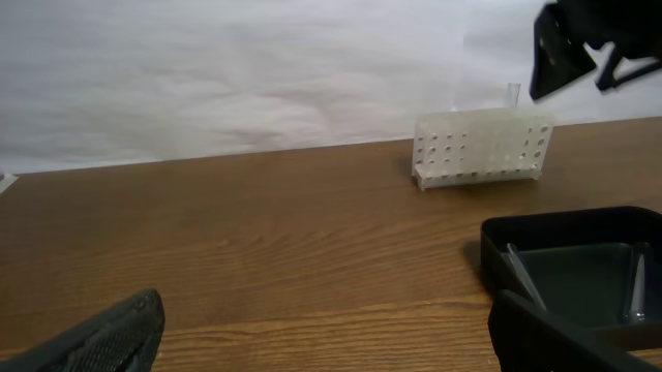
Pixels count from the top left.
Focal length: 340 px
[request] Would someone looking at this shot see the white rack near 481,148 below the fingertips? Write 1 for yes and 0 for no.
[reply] 0.
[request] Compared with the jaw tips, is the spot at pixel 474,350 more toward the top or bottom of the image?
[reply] The spot at pixel 474,350 is nearer the bottom of the image than the jaw tips.
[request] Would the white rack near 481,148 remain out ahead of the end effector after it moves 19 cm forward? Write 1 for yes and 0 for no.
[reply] 1
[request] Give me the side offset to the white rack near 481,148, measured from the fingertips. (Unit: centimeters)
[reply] Estimate: 19.3 cm to the right.
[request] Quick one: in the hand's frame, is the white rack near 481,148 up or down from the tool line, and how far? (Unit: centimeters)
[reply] It's 8.4 cm down in the gripper's frame.
